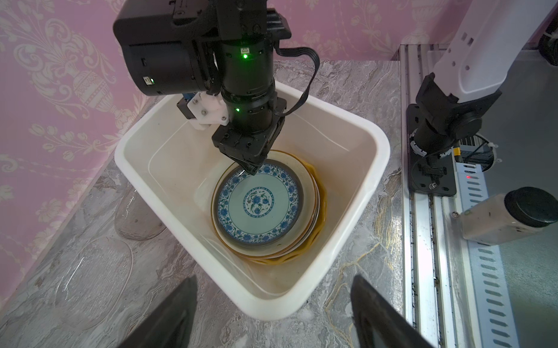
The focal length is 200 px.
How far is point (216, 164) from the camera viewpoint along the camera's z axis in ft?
1.54

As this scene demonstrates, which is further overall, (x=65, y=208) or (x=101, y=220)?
(x=65, y=208)

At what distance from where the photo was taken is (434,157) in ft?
1.24

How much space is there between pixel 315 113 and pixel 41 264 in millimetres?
637

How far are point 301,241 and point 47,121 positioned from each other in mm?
597

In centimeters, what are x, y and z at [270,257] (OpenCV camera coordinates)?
(-1.3, 11.3, 29.1)

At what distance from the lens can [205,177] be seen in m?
0.46

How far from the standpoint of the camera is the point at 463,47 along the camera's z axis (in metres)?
0.24

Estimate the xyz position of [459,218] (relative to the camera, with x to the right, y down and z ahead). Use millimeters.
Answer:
(295, 68, 339)

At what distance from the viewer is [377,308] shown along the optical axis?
0.242 ft

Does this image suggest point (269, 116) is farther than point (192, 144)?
No

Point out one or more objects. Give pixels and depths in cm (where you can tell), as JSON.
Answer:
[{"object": "clear glass plate", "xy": [93, 275]}, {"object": "white plastic bin", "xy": [265, 307], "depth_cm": 17.0}, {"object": "smoky glass plate", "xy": [137, 215]}]

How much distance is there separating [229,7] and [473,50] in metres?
0.27

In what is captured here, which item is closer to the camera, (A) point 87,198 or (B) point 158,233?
(B) point 158,233

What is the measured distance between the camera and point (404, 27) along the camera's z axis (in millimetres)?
530

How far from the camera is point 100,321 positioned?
352 millimetres

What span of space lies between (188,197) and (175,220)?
21.6 centimetres

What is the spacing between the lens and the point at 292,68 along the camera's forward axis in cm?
59.1
